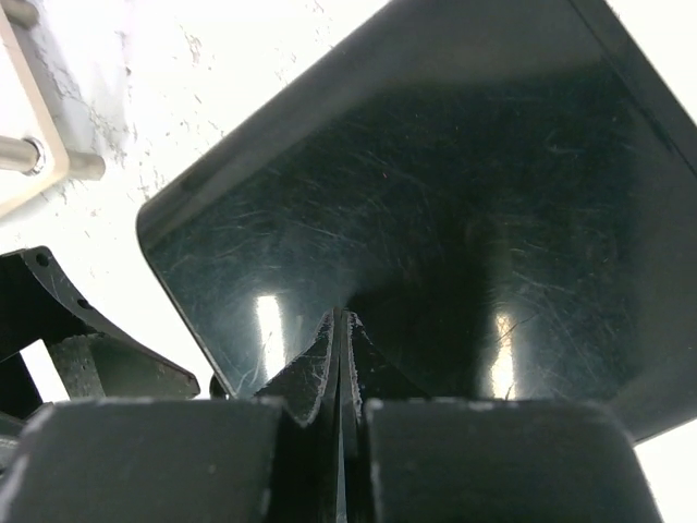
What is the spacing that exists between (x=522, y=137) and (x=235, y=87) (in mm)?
287

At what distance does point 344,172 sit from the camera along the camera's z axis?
15.8 centimetres

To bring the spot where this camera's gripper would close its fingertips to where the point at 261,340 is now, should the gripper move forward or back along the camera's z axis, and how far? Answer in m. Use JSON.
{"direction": "forward", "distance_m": 0.023}

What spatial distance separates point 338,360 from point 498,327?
0.073 m

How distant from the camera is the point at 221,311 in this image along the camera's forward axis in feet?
0.576

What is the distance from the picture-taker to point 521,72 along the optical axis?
0.141 meters

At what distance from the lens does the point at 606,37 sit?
13.3 cm

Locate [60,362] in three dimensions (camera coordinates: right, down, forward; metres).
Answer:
(-0.156, 0.054, 0.230)

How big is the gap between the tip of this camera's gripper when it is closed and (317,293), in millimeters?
21

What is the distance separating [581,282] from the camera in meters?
0.141

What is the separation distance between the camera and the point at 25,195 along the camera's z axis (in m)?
0.355

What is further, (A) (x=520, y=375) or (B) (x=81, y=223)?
(B) (x=81, y=223)

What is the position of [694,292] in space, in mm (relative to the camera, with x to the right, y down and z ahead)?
(110, 9, 134)

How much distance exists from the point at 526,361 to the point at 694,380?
51mm

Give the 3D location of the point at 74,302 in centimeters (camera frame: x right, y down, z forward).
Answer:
(-14.8, 2.1, 22.9)

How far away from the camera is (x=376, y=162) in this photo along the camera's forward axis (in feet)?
0.509

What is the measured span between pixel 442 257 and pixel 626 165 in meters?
0.065

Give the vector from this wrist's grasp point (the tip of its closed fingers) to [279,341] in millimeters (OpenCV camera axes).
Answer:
(-25, 11, 21)

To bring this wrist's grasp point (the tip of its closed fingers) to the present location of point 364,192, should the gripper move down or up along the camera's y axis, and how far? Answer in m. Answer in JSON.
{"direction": "up", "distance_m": 0.047}

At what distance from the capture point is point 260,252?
0.170 m

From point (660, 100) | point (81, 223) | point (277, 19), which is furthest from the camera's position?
point (81, 223)

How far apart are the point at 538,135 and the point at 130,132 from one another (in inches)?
14.51

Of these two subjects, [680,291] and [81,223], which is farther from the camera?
[81,223]

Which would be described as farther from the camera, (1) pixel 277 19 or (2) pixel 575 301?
(1) pixel 277 19

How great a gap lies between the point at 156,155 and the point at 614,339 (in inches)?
14.87

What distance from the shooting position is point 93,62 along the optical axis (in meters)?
0.391

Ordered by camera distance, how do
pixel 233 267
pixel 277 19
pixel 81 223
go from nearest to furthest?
pixel 233 267 < pixel 277 19 < pixel 81 223
